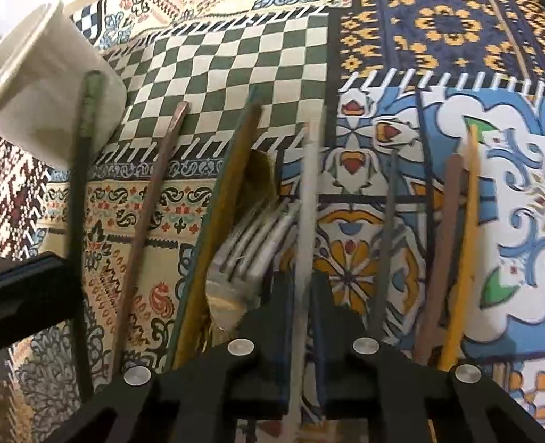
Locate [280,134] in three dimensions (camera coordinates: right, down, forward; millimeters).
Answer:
(4, -42, 154)

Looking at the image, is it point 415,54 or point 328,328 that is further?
point 415,54

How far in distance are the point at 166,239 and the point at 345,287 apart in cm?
8.8

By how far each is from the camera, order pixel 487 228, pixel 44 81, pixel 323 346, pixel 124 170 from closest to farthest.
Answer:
pixel 323 346
pixel 487 228
pixel 44 81
pixel 124 170

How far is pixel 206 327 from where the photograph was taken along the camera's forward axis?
0.444 ft

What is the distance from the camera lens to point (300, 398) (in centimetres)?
11.6

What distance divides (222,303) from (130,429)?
7.1 cm

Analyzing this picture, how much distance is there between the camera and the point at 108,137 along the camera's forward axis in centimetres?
19.2

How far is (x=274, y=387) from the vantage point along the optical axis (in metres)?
0.07

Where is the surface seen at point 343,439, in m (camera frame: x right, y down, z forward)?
(0.026, 0.085, 0.106)

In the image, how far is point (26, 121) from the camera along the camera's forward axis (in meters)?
0.14

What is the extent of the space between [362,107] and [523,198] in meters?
0.09

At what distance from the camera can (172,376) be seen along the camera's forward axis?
0.235 feet

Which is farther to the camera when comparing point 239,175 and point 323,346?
point 239,175

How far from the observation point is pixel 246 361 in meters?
0.07

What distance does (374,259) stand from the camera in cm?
12.4

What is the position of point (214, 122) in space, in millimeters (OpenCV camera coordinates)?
(-32, -53, 170)

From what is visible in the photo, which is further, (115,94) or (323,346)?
(115,94)

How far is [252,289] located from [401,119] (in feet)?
0.33

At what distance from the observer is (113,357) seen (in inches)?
5.71

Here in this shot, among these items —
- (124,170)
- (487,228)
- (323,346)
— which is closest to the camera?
(323,346)

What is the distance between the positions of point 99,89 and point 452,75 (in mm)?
205

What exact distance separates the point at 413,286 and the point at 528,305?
0.05 metres
